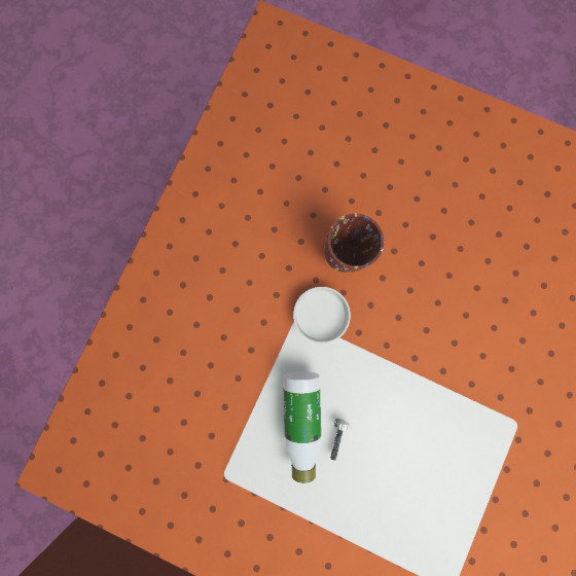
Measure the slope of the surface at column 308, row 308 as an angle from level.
0°
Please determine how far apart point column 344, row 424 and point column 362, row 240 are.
23.6 centimeters
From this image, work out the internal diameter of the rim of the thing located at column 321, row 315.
7.0 centimeters
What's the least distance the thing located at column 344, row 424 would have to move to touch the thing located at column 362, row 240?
19.1 centimeters
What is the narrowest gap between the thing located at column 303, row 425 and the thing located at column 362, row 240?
13.3 centimeters
